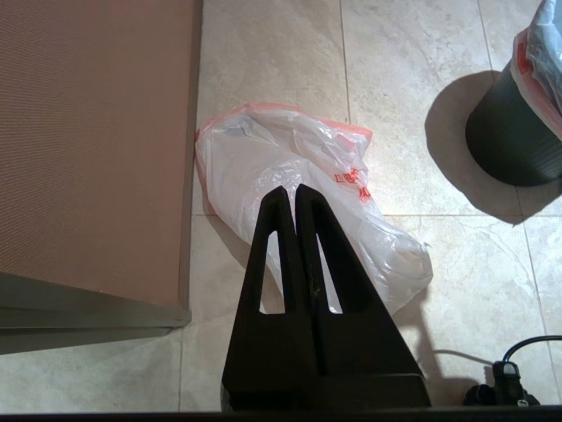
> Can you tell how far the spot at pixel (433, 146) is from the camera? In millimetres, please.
770 millimetres
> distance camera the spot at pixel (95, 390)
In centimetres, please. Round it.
59 centimetres
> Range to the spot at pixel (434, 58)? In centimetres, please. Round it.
84 centimetres
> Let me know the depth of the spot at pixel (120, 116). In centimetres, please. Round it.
38 centimetres
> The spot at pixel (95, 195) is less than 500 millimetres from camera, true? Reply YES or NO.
YES
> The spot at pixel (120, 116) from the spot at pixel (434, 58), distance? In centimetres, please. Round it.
71 centimetres
